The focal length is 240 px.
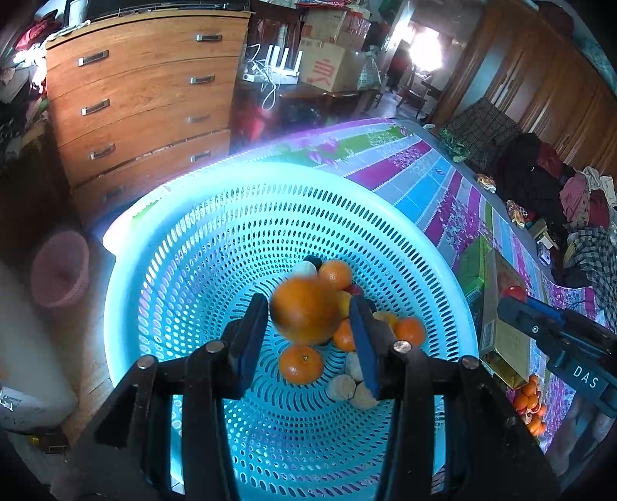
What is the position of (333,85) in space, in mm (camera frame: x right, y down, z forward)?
(179, -999, 1225)

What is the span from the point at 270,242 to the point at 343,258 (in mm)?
107

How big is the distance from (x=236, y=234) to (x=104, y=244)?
24.6 cm

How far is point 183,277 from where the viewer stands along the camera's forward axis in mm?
210

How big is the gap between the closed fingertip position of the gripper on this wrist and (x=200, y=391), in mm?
86

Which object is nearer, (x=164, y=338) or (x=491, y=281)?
(x=164, y=338)

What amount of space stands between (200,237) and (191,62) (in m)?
0.83

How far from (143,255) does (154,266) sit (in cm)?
1.8

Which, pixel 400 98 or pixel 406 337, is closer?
pixel 406 337

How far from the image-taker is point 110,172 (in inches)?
25.42

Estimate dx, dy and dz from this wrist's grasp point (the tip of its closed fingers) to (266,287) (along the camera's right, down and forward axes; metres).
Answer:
(-0.046, 0.016, 0.152)

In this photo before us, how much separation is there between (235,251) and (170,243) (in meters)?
0.11

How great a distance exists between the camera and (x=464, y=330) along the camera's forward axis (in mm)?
212

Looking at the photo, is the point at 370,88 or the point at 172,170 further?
the point at 370,88

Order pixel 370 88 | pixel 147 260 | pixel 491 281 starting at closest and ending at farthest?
pixel 147 260, pixel 491 281, pixel 370 88

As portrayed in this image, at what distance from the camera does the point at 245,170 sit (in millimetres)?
232

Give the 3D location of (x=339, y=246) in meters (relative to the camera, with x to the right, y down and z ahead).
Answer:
(0.049, 0.002, 0.332)

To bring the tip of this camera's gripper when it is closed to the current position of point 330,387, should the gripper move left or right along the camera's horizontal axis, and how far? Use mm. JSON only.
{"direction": "right", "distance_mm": 27}

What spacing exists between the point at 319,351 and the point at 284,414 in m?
0.08

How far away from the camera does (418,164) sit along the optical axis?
2.308 ft

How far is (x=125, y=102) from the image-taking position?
51.9cm

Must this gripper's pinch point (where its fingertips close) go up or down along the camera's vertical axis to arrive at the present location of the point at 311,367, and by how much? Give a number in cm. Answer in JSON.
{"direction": "down", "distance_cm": 8.2}

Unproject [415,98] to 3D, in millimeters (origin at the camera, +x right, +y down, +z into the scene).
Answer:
(2020, -2685, 3379)

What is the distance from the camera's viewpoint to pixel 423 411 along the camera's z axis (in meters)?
0.04

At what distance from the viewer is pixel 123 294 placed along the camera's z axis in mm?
116

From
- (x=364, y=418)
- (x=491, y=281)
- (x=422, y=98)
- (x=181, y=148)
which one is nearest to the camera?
(x=364, y=418)

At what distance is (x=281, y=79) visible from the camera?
1086mm
